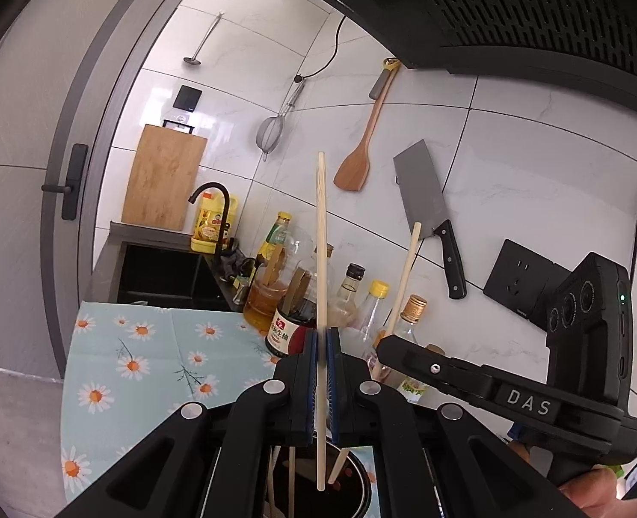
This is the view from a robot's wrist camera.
I'd like the distance from the camera to point (327, 78). Use centimetres. It's 73.6 cm away.
What's the depth of point (489, 151) in this frame in centimetres? Close to 34.7 cm.
Is point (265, 156) in front of point (504, 279), as seen from the camera? Write 1 for yes and 0 for no. 0
How far from the camera would you say point (530, 355) is in centimetres? Roughly 26.4 cm.
Looking at this photo, what's the depth of point (282, 219) in centimetres? It's roughly 70.0 cm from the lens.
Looking at this photo, what's the depth of point (277, 115) in centimetres? I'd say 95.3 cm.
